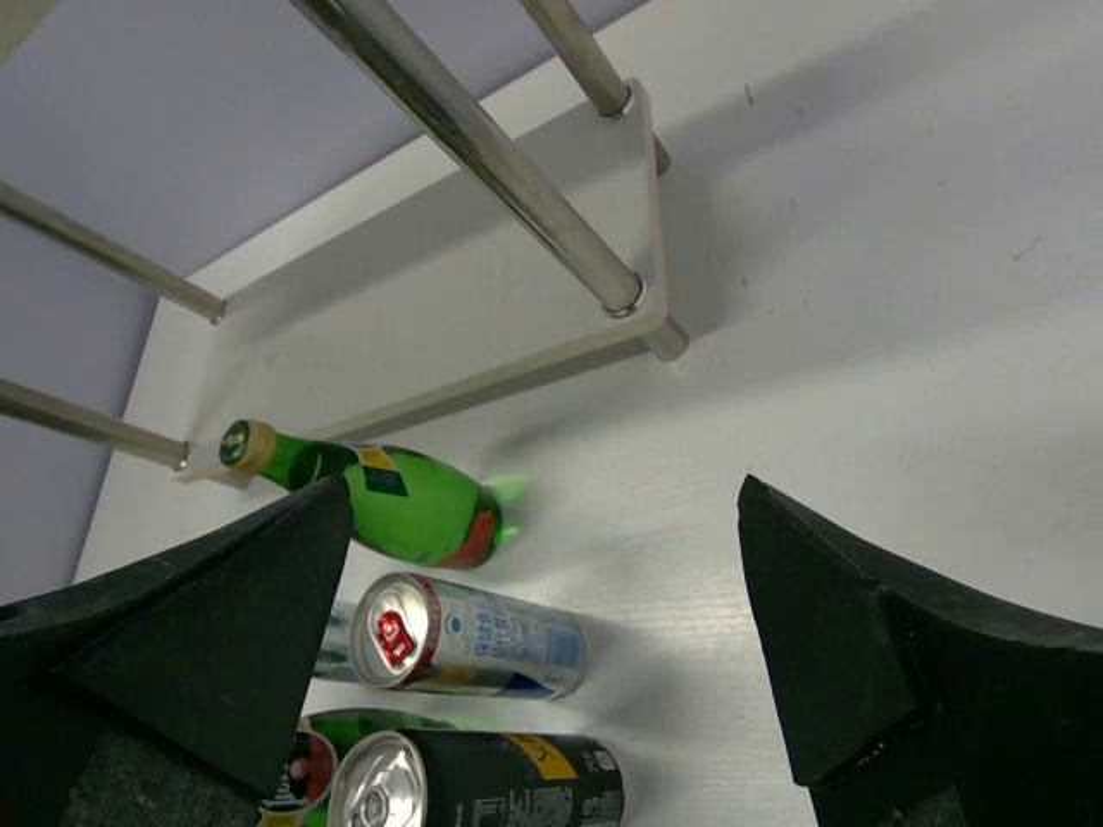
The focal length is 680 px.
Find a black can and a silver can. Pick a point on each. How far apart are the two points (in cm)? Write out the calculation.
Black can: pixel (404, 776), depth: about 25.4 cm
Silver can: pixel (426, 633), depth: about 29.6 cm
Offset in the image plane: about 4.1 cm
Depth offset = 29.6 - 25.4 = 4.2 cm
Total distance = sqrt(offset in the image plane^2 + depth offset^2) = sqrt(4.1^2 + 4.2^2) = 5.9 cm
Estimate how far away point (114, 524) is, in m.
0.79
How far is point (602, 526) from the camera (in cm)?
42.2
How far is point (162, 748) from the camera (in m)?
0.09
